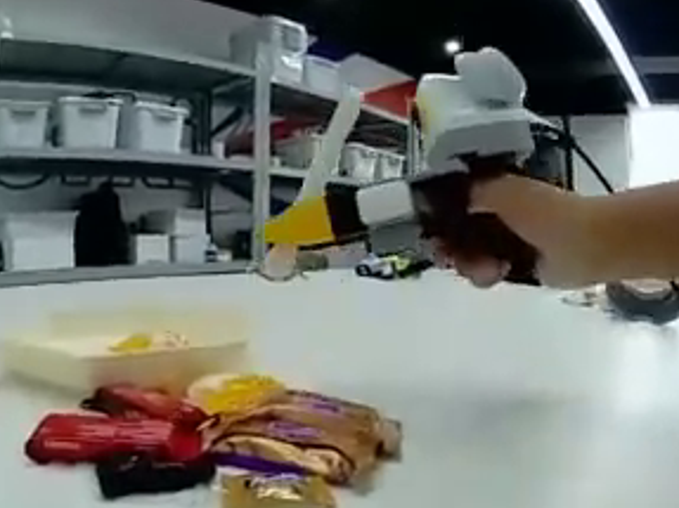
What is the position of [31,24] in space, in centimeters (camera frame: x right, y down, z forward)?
(-166.4, -141.8, 227.9)

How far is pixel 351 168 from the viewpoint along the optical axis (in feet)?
10.584

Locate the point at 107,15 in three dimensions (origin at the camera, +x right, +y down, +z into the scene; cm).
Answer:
(-134.2, -155.8, 263.7)

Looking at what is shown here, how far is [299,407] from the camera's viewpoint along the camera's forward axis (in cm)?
24.7

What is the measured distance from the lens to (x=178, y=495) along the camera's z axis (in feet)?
0.589

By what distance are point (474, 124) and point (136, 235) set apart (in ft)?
8.340

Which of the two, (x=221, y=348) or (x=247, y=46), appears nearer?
(x=221, y=348)

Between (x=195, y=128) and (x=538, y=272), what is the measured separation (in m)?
3.094

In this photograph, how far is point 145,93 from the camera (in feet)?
9.326

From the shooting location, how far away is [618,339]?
2.019ft

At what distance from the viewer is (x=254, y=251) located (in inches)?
105.21

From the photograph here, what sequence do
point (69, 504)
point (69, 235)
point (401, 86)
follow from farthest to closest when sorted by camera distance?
point (401, 86)
point (69, 235)
point (69, 504)

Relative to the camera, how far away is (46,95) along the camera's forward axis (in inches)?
91.77

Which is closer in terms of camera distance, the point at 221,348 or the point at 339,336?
the point at 221,348

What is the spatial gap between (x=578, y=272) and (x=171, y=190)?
9.689 feet

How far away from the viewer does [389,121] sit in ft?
12.043

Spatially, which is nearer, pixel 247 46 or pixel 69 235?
pixel 69 235

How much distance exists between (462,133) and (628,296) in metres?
0.714

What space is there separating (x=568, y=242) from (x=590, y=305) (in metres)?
0.815

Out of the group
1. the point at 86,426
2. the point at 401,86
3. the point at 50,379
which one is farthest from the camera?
the point at 401,86

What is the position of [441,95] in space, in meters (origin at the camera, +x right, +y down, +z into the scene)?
(0.069, -0.103, 0.311)

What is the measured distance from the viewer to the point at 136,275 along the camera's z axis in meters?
2.256

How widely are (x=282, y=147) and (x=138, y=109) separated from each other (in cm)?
108.8
